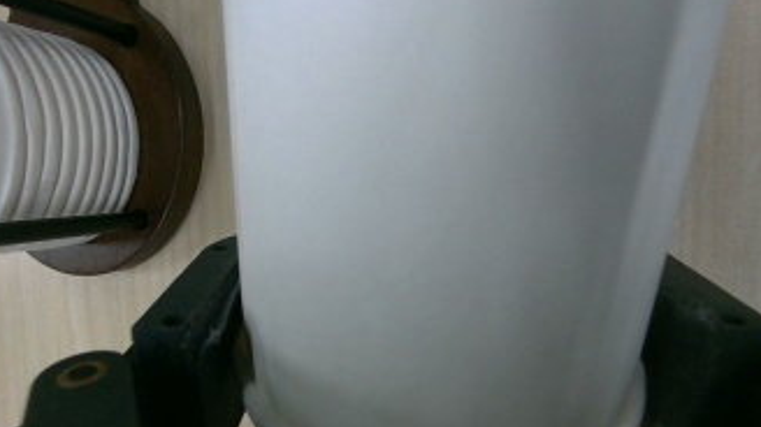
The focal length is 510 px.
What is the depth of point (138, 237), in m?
0.18
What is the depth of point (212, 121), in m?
0.18
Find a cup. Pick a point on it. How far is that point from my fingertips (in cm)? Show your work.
Where the fingertips would meet: at (428, 261), depth ≈ 11.4 cm
Cup: at (439, 182), depth ≈ 4.6 cm
Ahead = object depth − fingertip depth = 4.6 − 11.4 = -6.8 cm
Right of the fingertips ≈ -0.5 cm
Down from the fingertips ≈ -1.2 cm
Total distance = √(ahead² + right² + down²) = √((-6.8)² + (-0.5)² + (-1.2)²) = 6.9 cm
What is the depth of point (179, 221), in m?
0.19
